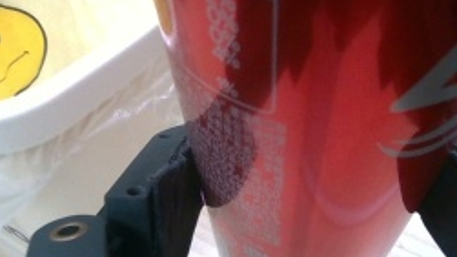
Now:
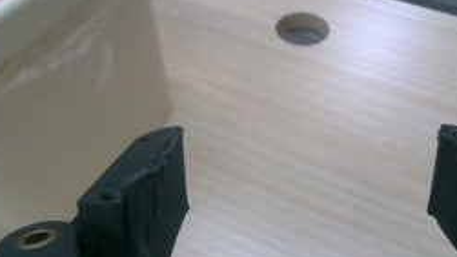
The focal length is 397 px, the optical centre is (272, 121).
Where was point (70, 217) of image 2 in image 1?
out of view
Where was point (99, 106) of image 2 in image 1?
hidden
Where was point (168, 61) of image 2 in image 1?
hidden
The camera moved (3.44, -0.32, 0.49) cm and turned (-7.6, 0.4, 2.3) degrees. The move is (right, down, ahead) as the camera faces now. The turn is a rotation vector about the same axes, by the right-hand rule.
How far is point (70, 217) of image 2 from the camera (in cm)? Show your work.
In image 1: out of view, so can't triangulate
Estimated depth: about 23.4 cm
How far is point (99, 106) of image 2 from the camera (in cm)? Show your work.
In image 1: hidden, so can't triangulate
Estimated depth: about 21.6 cm
